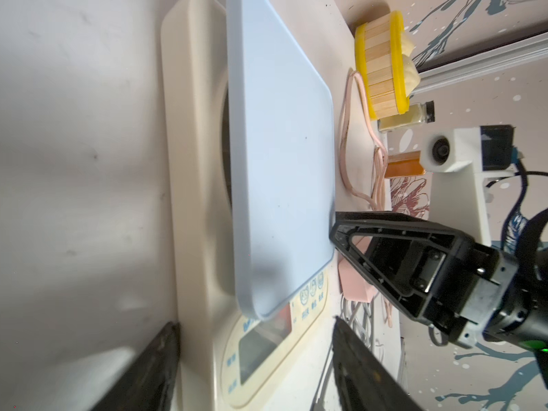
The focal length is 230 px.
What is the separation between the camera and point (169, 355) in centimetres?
8.1

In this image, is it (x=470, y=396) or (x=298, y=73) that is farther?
(x=470, y=396)

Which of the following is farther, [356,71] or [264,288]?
[356,71]

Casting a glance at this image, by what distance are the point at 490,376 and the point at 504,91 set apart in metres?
0.698

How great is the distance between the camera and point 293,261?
121 mm

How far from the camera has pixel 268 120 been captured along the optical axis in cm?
10.0

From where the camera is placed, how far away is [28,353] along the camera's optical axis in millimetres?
56

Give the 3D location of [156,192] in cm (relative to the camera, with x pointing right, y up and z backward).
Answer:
(-4.7, 0.5, -8.7)

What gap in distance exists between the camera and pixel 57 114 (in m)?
0.061

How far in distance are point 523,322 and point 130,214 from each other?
268 millimetres

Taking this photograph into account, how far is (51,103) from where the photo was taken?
0.060 m

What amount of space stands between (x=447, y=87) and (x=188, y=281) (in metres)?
0.848

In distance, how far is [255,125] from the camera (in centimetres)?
9.1

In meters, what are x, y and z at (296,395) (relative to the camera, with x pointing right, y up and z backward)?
(0.016, -0.133, -0.179)

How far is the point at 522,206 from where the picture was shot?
631 millimetres

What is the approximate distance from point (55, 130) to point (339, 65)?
1.099ft

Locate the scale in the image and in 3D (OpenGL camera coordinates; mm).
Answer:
(194, 206), at (-30, 0, -84)

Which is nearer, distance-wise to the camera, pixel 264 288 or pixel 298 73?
pixel 264 288
